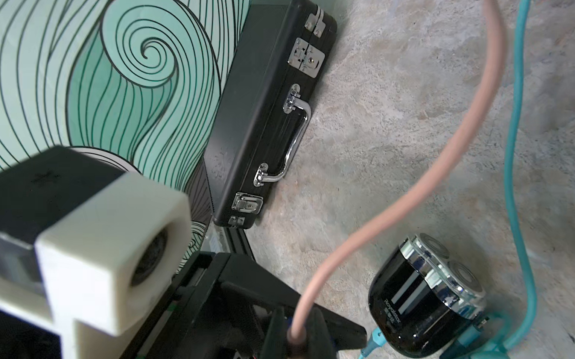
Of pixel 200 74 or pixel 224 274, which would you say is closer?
pixel 224 274

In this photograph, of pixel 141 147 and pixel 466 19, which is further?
pixel 141 147

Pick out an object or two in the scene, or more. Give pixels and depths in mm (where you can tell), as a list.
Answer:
- teal cable [510, 152]
- pink cable [434, 174]
- dark shaver [426, 300]: 150 mm

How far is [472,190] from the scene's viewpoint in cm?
16.3

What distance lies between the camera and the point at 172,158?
1.652 feet

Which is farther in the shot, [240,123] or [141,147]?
[141,147]

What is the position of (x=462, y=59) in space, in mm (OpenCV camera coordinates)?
(130, -83, 184)

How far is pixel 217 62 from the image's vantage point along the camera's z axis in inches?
18.06

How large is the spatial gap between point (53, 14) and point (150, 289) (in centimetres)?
45.5

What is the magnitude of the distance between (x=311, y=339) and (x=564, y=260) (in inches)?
5.59

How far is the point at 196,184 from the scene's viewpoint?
1.810 ft

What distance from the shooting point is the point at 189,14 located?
16.11 inches

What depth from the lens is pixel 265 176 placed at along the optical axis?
352mm

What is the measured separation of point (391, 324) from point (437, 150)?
121 mm

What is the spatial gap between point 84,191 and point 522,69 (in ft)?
0.73

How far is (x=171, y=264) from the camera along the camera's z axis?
0.281 feet

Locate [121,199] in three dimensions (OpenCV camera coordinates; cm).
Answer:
(-4.6, 0.5, 7.1)

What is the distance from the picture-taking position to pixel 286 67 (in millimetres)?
297
